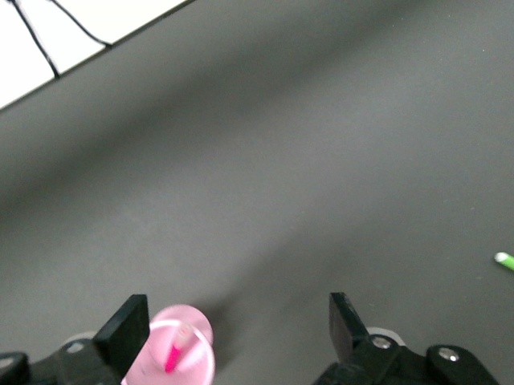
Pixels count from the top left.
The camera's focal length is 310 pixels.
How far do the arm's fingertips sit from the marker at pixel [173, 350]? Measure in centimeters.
24.7 cm
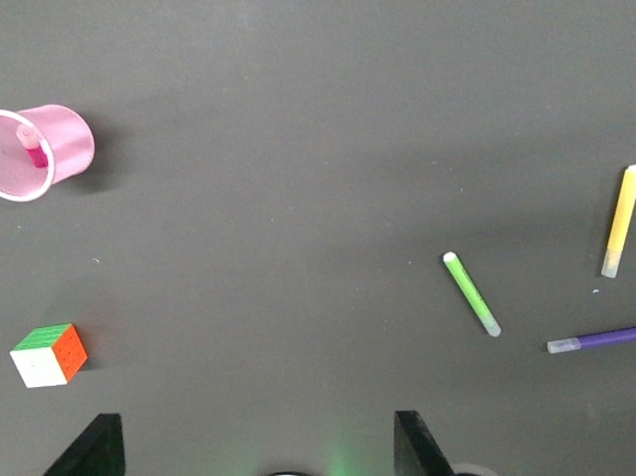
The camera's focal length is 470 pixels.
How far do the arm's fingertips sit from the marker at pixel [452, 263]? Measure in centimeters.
44.1 cm
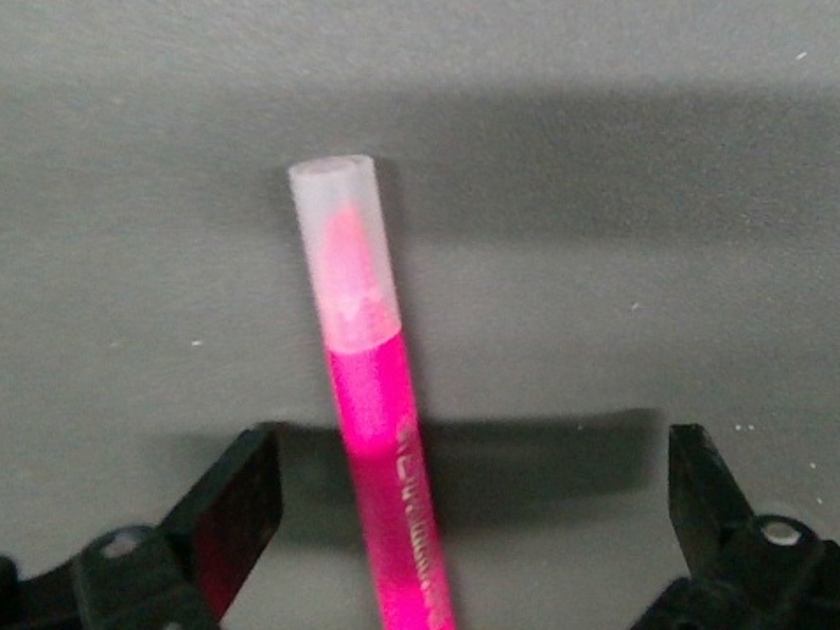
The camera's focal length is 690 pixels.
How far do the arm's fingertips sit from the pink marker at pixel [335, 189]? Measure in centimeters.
8.1 cm
